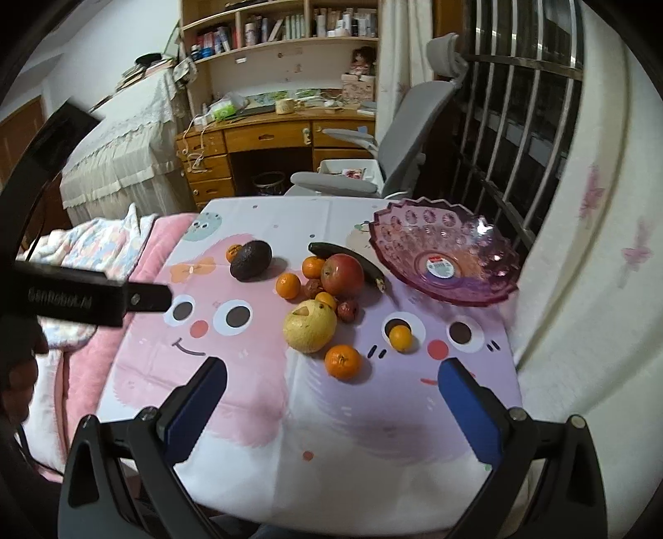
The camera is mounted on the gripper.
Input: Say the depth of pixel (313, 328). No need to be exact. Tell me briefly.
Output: I'd say 31 cm.
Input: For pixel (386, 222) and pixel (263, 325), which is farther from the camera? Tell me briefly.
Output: Pixel (386, 222) sits farther back.
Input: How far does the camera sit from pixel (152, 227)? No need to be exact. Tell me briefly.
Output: That's 80 cm.
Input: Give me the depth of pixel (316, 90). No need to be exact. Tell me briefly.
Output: The camera is 134 cm from pixel (316, 90).
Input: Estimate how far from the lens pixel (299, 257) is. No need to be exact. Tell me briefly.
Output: 47 cm from the camera.
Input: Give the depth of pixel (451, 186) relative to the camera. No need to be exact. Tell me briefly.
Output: Approximately 88 cm.
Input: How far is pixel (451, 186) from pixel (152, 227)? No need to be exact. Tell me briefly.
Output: About 120 cm, straight-line.
